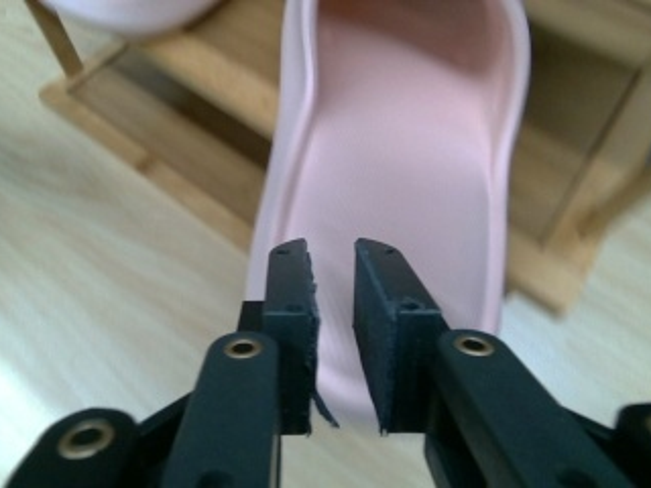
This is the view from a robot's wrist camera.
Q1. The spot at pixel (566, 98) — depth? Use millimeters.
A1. 236 millimeters.

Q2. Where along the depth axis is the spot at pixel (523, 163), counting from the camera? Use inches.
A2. 8.5 inches.

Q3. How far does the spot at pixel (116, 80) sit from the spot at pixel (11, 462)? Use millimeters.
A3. 364 millimeters.

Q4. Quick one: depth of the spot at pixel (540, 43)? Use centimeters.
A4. 25.3 centimeters.

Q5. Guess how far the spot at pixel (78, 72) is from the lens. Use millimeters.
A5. 448 millimeters.

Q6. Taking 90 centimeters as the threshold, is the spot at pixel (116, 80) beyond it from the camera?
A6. Nope.

